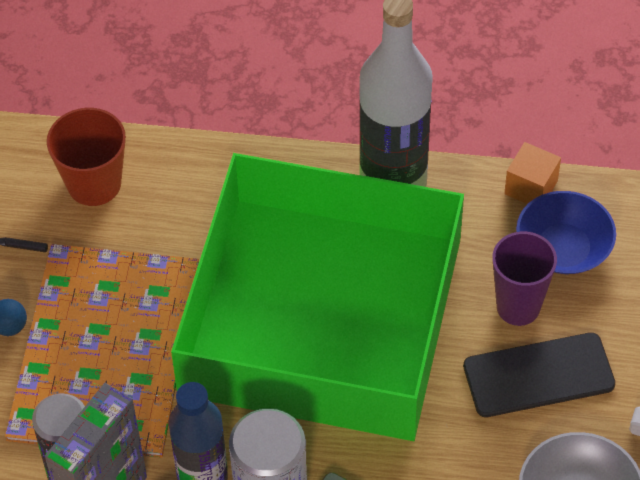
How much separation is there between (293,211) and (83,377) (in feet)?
1.002

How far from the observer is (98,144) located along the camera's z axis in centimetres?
226.0

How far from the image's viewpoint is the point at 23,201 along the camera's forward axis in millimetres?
2258

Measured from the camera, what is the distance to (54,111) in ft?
11.282

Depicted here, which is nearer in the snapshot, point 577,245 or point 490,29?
point 577,245

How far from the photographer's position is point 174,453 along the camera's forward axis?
1.996 metres

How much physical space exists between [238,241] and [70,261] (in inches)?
7.25

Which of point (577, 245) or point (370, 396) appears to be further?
point (577, 245)

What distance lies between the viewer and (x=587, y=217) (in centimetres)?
221.9

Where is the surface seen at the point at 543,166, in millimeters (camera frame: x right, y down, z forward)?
(245, -81, 2220)

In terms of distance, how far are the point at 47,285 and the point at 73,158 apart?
16.2cm

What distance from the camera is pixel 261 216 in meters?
2.239

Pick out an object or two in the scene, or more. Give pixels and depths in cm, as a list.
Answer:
- book (105, 335): 214.8 cm
- box (100, 442): 191.0 cm

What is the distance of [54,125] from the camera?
7.252ft

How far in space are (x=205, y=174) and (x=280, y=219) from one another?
0.107 m

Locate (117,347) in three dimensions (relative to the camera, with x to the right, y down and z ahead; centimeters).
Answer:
(-21.4, 11.4, 214.0)

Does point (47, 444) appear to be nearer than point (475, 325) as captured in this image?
Yes

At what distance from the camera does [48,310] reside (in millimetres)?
2167
